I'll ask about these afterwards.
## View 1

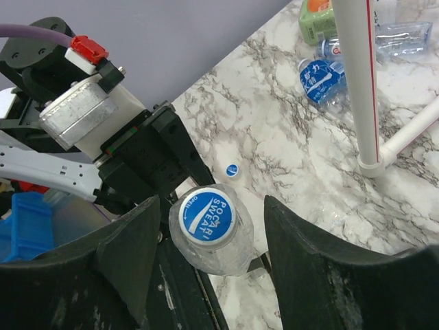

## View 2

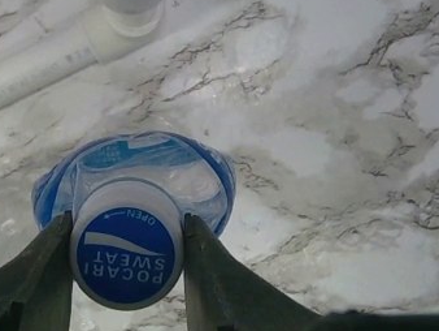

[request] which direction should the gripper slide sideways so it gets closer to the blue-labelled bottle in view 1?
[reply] right
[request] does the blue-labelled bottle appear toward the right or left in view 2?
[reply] left
